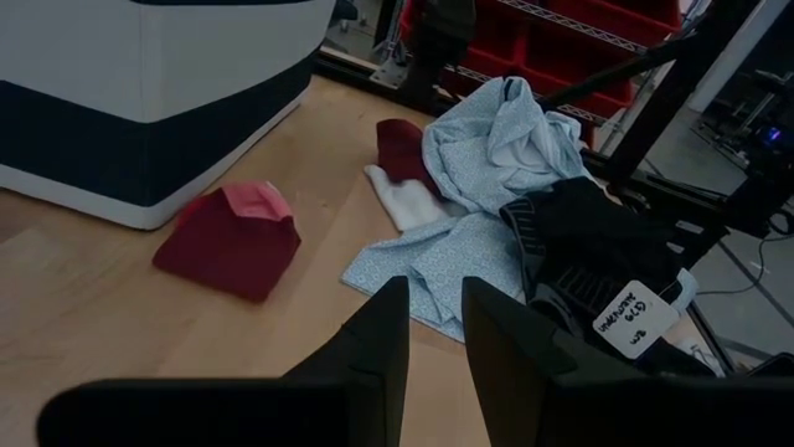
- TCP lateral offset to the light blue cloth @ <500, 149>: 99 millimeters right
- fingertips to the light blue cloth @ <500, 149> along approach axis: 348 millimeters
